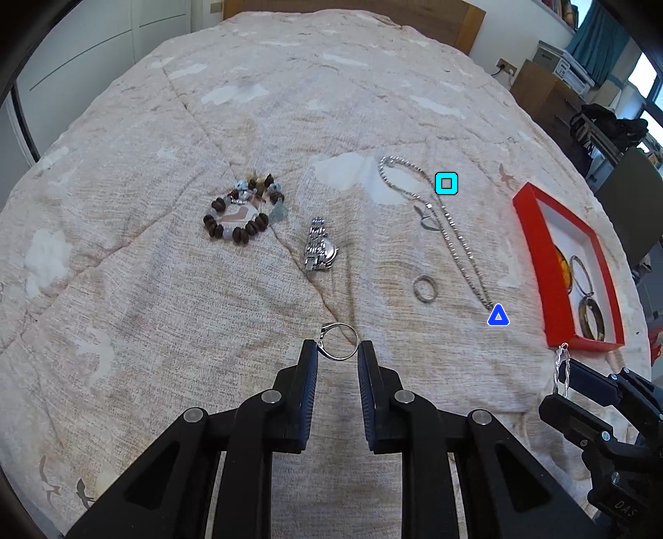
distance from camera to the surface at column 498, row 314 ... 7.2 in
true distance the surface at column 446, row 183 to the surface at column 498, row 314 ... 5.8 in
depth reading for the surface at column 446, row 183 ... 9.6 in
